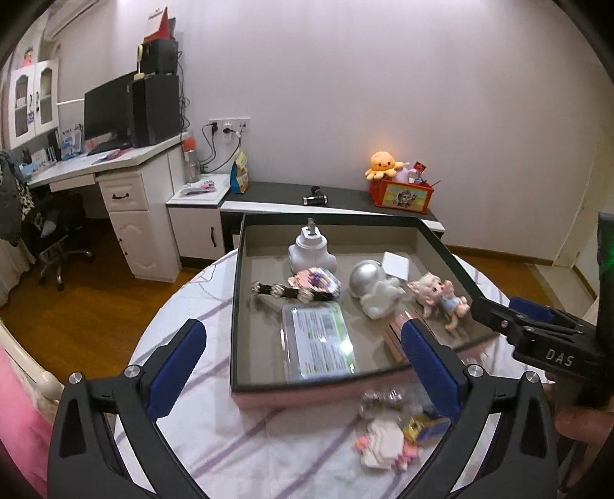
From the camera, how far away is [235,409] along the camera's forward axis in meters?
0.167

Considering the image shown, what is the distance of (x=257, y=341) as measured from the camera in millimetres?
226

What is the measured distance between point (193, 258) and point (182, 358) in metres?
1.316

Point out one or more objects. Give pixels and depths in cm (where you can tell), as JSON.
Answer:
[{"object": "monitor", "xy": [111, 111]}, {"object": "shallow dark-rimmed box", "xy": [236, 307], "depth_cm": 20.2}, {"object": "white plug", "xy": [312, 250], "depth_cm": 28.3}, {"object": "bead bracelet", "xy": [284, 291]}, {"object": "low dark-topped cabinet", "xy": [345, 200], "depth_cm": 124.7}, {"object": "pink block toy", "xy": [318, 282], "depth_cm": 26.2}]

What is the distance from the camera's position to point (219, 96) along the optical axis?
3.474 ft

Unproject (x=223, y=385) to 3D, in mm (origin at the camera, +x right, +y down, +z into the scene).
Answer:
(-71, 122, 185)

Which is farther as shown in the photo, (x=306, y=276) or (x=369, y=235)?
(x=369, y=235)

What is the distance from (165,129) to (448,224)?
192.2cm

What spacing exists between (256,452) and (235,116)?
4.602ft

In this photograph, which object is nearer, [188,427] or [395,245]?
[188,427]

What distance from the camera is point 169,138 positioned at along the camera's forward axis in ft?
3.362

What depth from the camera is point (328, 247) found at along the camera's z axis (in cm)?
35.2

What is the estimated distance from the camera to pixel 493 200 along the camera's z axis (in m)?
1.348

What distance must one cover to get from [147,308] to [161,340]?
1074 millimetres

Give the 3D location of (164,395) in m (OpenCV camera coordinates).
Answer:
(-0.049, 0.051, 0.062)

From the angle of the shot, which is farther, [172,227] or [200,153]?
[200,153]

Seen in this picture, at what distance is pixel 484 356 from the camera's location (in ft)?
0.688

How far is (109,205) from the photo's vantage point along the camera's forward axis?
2.833 ft
